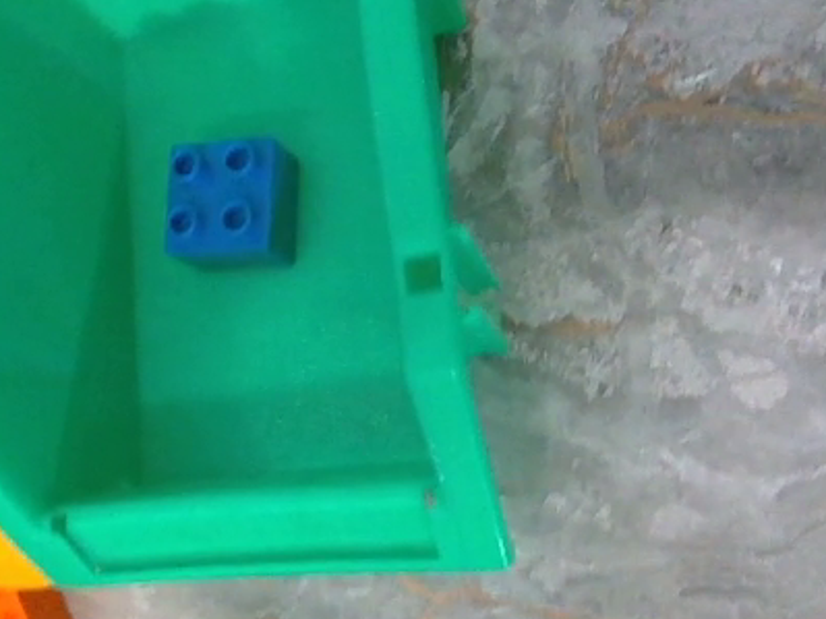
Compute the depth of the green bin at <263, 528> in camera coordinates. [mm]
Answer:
Approx. 185 millimetres
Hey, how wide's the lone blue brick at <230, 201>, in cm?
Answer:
Approx. 3.5 centimetres
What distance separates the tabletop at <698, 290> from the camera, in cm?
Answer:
Approx. 19.5 centimetres
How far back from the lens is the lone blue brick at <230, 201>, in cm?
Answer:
Approx. 21.7 centimetres
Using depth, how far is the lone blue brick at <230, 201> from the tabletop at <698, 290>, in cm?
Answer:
Approx. 12.1 centimetres
